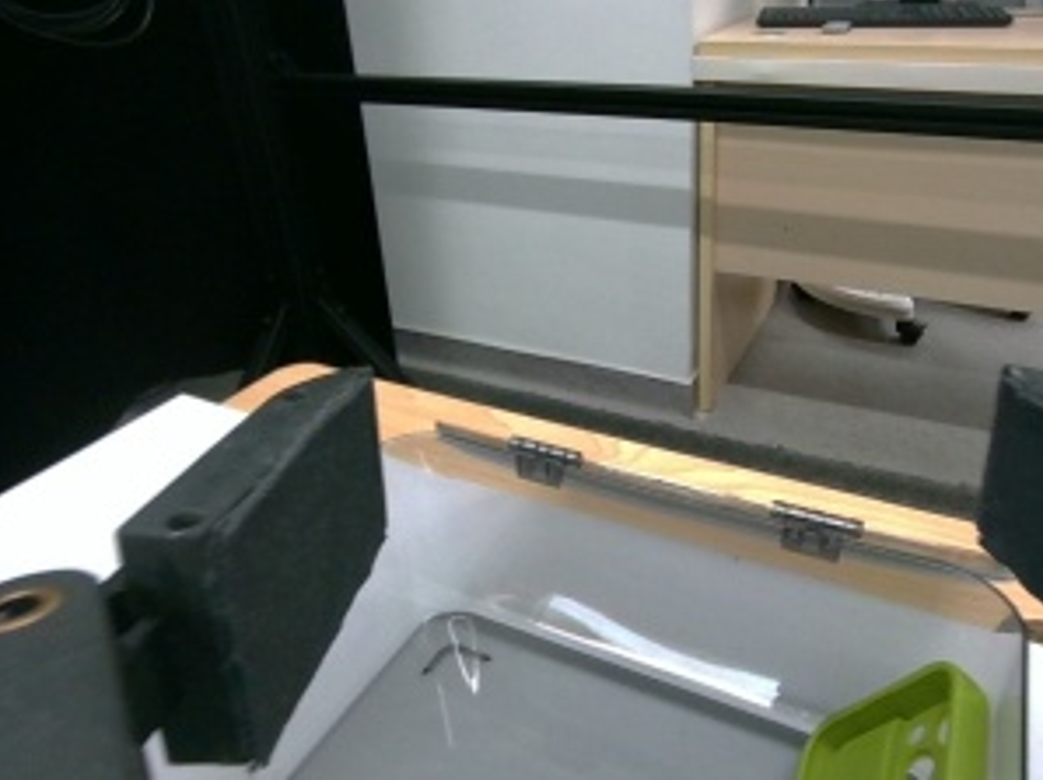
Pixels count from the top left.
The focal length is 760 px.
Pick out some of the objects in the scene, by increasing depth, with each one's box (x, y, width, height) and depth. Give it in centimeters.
- green plastic container: [798, 661, 192, 119], 23.5 cm
- black keyboard: [756, 3, 256, 25], 133.7 cm
- office chair: [794, 283, 134, 63], 182.2 cm

